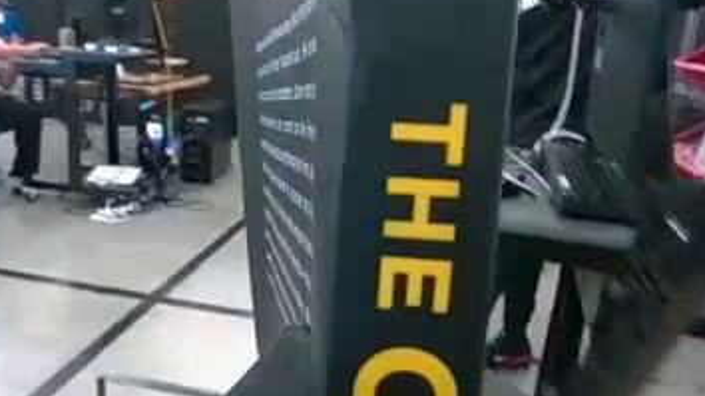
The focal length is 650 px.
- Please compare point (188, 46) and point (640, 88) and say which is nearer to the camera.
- point (640, 88)
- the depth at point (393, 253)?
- around 0.06 m
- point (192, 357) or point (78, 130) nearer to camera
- point (192, 357)
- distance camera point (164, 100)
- around 4.03 m
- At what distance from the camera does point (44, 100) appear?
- around 3.74 m
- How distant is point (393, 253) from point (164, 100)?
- around 4.19 m
